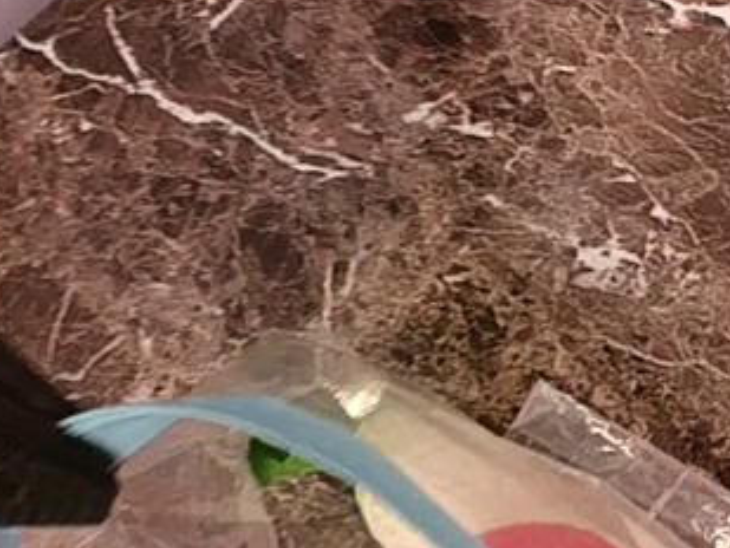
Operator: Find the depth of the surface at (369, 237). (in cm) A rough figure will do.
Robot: Close to 36 centimetres.
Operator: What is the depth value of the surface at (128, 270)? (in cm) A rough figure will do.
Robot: The camera is 38 centimetres from the surface at (128, 270).
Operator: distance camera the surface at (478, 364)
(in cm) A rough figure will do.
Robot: Estimated at 32 centimetres.
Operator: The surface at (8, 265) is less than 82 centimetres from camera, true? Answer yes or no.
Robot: Yes
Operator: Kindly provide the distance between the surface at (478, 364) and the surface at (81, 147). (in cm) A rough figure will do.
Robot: Straight line: 26 centimetres.
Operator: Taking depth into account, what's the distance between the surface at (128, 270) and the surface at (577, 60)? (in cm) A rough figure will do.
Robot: Around 24 centimetres, point to point.
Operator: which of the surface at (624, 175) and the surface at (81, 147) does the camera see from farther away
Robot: the surface at (81, 147)
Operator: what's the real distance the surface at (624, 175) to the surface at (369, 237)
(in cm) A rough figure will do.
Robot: Best guess: 12 centimetres.
